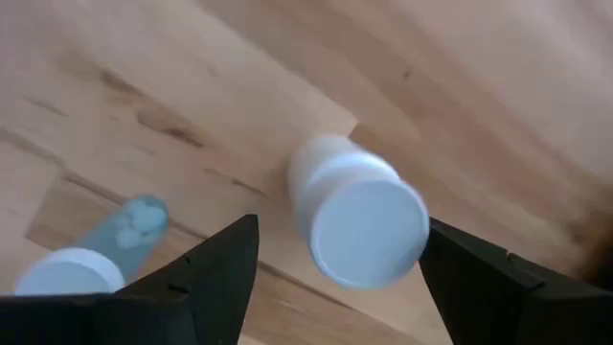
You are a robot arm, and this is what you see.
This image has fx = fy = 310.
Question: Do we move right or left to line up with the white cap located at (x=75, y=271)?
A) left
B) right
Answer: A

